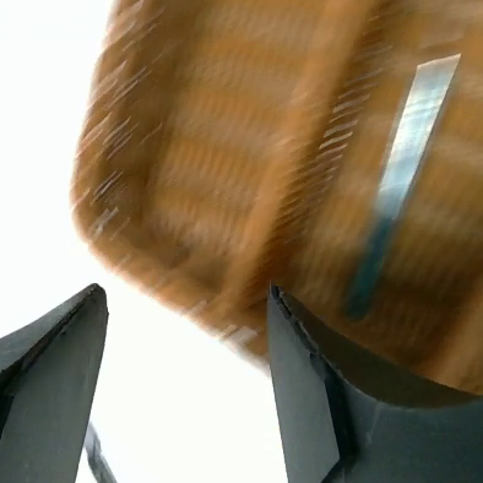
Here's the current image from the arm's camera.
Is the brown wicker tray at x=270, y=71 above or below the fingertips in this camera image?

The brown wicker tray at x=270, y=71 appears above the fingertips in the camera image.

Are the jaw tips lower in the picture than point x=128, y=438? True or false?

False.

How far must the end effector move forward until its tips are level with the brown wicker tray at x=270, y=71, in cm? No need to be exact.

Something like 13cm.

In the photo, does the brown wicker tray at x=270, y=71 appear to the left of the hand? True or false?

false

